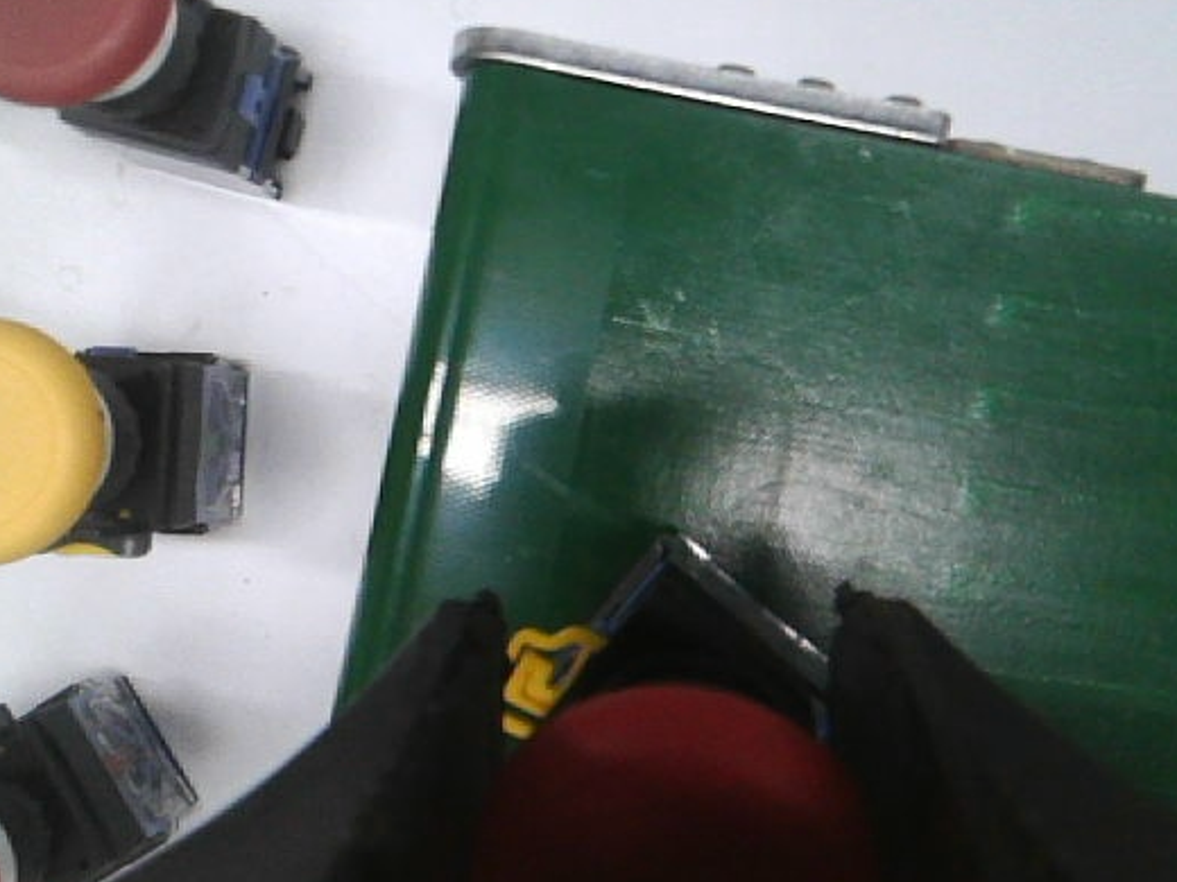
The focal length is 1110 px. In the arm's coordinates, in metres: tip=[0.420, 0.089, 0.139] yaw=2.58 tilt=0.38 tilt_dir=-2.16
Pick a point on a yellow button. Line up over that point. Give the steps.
Yellow button: pixel (21, 405)
Spot straight below the gripper: (661, 743)
Gap right in the image ~ -0.097 m
Gap up in the image ~ 0.034 m
Image right, in the arm's axes = (cos(yaw), sin(yaw)) = (cos(2.58), sin(2.58)) = (-0.846, 0.533)
Image up, in the arm's axes = (-sin(yaw), cos(yaw)) = (-0.533, -0.846)
Move = gap right * image right + gap up * image up = -0.097 * (-0.846, 0.533) + 0.034 * (-0.533, -0.846) = (0.064, -0.080) m
Goal = tip + move = (0.420, 0.089) + (0.064, -0.080) = (0.484, 0.009) m
Length of the move = sqrt(0.064**2 + (-0.080)**2) = 0.102 m
Lined up already (within 0.02 m)? 0.102 >= 0.02, so no
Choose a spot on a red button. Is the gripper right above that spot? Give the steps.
Red button: pixel (53, 14)
Spot straight below the gripper: (661, 743)
Gap right in the image ~ -0.095 m
Gap up in the image ~ 0.094 m
Image right, in the arm's axes = (cos(yaw), sin(yaw)) = (cos(2.58), sin(2.58)) = (-0.846, 0.533)
Image up, in the arm's axes = (-sin(yaw), cos(yaw)) = (-0.533, -0.846)
Move = gap right * image right + gap up * image up = -0.095 * (-0.846, 0.533) + 0.094 * (-0.533, -0.846) = (0.030, -0.130) m
Goal = tip + move = (0.420, 0.089) + (0.030, -0.130) = (0.450, -0.041) m
Length of the move = sqrt(0.030**2 + (-0.130)**2) = 0.133 m
Lined up (within 0.02 m)? 0.133 >= 0.02, so no
